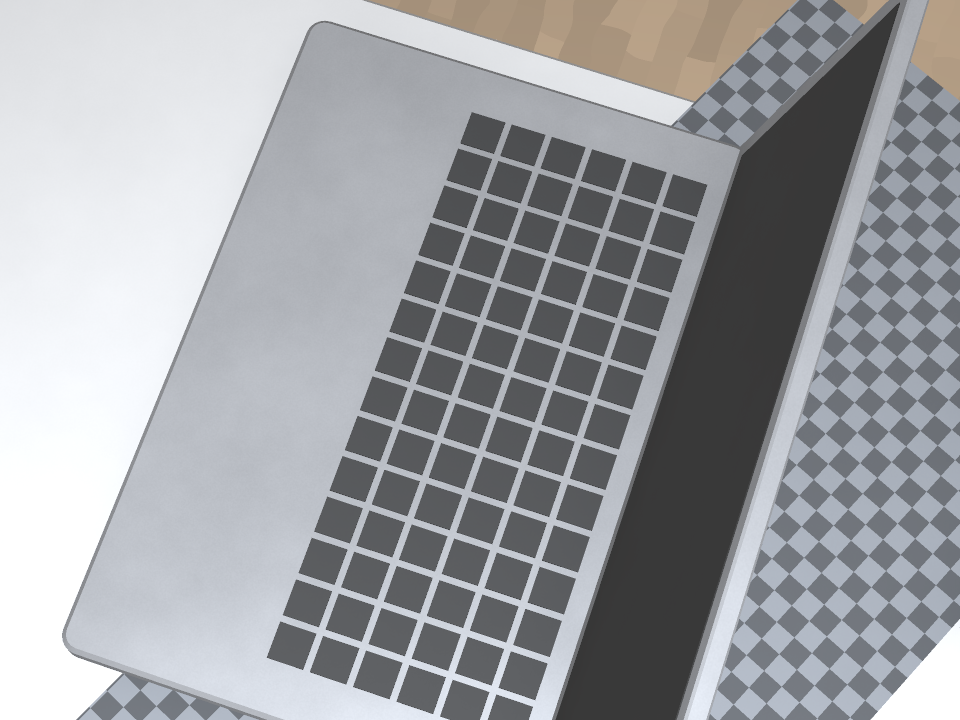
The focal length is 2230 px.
Q1. Compute the depth of the laptop at x=485, y=395 in camera coordinates.
A1. 96 cm.

Q2. Work out how far pixel x=578, y=361 is from the camera's viewpoint.
A2. 97 cm.

Q3. What is the Euclidean distance between the laptop at x=485, y=395 and pixel x=578, y=361?
A3. 4 cm.

Q4. Let me know the depth of pixel x=735, y=164.
A4. 100 cm.

Q5. Can you tell how far pixel x=318, y=168 is from the camera?
A5. 100 cm.

Q6. At what distance from the camera does pixel x=280, y=10 appear?
A6. 104 cm.

